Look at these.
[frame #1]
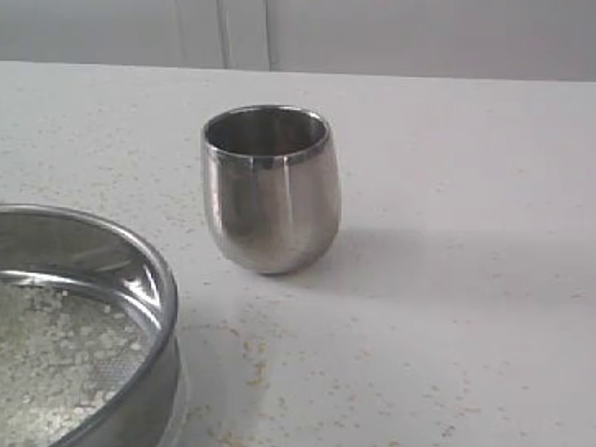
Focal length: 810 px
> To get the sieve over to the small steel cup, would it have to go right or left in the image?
Right.
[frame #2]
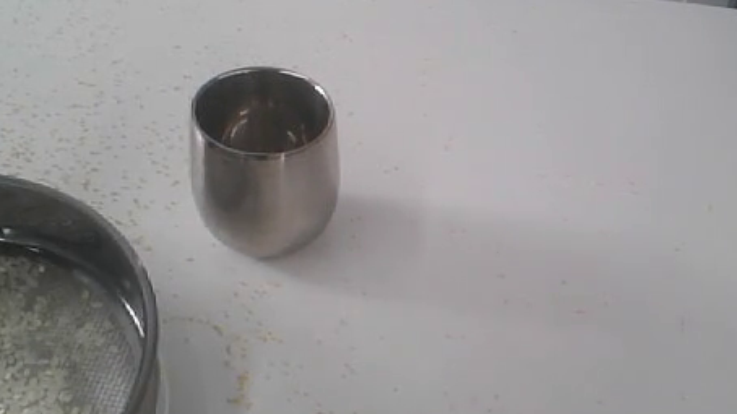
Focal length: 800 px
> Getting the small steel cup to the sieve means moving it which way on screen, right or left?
Left.
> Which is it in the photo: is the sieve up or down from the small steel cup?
Down.
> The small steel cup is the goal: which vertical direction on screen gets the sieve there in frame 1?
Up.
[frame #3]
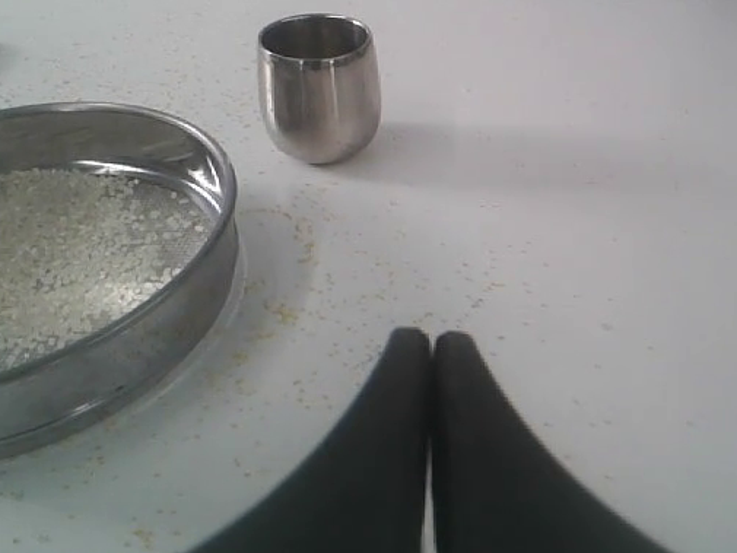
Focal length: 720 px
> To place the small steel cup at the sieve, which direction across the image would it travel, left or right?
Left.
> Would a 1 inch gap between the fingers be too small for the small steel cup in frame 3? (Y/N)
Y.
